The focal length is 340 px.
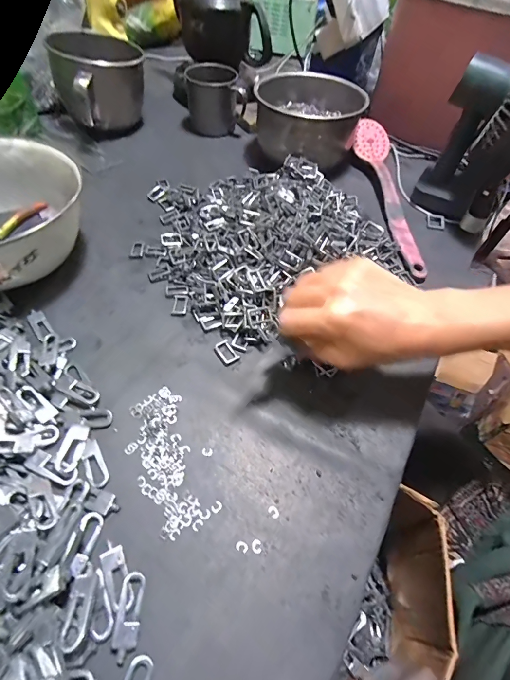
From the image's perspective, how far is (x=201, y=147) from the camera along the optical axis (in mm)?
571

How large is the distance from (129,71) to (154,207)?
0.25 m

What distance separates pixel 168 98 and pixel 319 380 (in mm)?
644

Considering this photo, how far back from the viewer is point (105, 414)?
0.966 feet

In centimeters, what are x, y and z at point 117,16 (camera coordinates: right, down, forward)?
(-22.5, -52.8, 55.2)

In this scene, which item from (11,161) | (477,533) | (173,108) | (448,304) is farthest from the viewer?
(173,108)

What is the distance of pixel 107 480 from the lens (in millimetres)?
265

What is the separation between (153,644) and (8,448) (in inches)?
6.69

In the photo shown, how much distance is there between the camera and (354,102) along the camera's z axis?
54.9 cm

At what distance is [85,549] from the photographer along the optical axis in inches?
9.28

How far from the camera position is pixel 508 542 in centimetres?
33.4

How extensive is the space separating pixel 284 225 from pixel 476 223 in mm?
270

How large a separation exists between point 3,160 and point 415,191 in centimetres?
54.4

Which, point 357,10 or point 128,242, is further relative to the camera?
point 357,10

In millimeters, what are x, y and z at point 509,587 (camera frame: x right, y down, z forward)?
(235, 228, 313)

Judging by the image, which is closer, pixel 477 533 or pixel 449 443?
pixel 477 533

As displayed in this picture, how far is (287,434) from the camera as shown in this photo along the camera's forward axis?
297mm

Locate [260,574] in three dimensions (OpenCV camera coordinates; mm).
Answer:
(4, 165, 239)

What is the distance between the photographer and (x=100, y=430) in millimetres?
287

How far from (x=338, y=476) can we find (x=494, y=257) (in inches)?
66.38

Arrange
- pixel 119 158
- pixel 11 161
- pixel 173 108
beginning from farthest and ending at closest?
pixel 173 108, pixel 119 158, pixel 11 161

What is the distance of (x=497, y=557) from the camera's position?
0.33 meters
